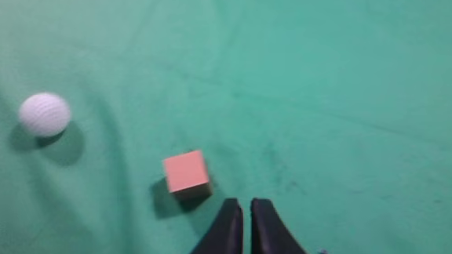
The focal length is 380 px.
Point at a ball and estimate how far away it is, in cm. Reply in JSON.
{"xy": [45, 114], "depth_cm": 33.5}
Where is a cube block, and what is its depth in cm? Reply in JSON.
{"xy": [187, 172], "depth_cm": 31.1}
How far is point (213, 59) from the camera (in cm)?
41.1
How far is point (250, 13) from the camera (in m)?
0.445
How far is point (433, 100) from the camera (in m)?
0.373
